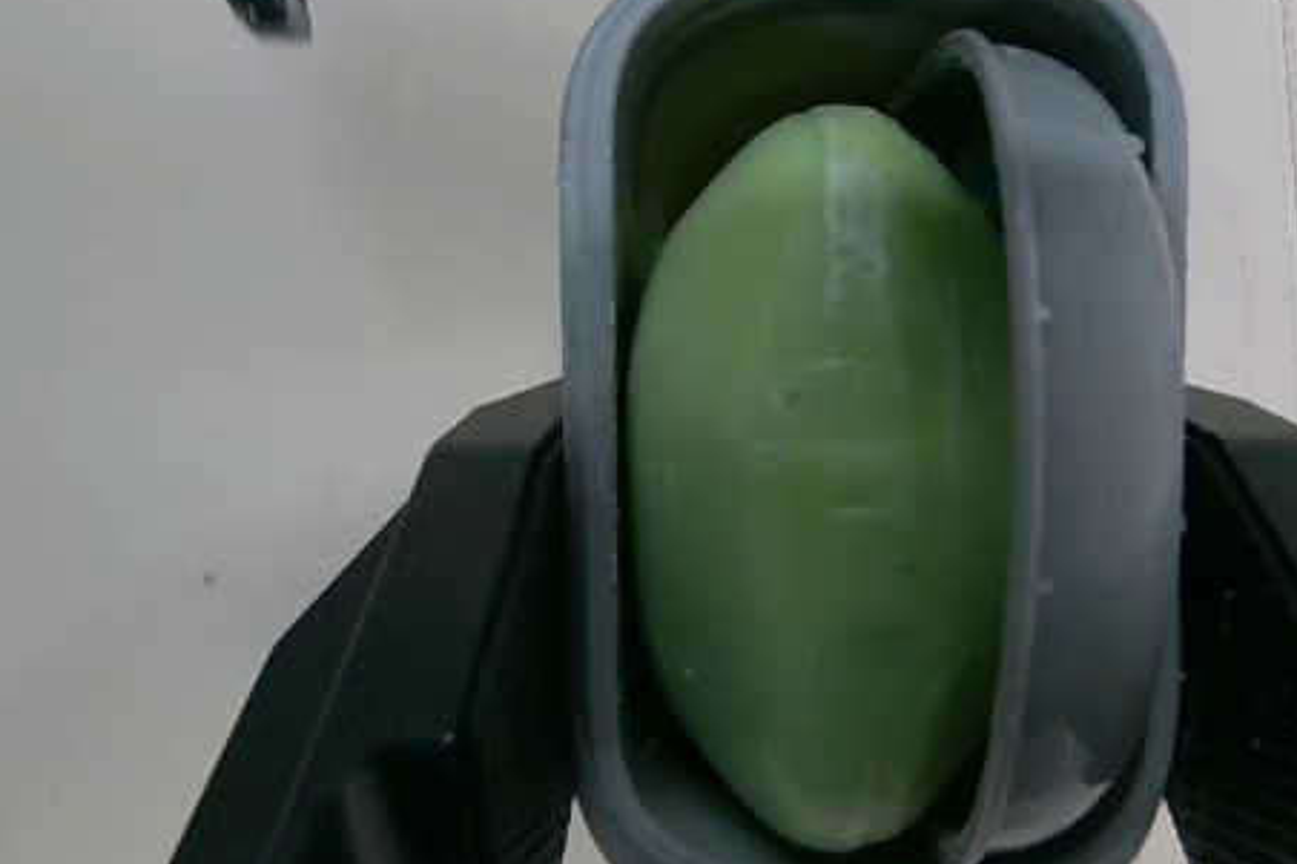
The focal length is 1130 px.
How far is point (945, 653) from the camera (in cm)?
6.3
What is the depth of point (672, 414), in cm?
6.7
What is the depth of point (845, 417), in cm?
6.2
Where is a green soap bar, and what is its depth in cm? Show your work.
Position in the image: (824, 351)
Edge pixels: (819, 110), (819, 848)
Apparent size = 848 - 110 = 738 px
True size ≈ 4.4 cm
Distance = focal length * true size / apparent size = 1130 * 4.4 / 738 = 6.7 cm
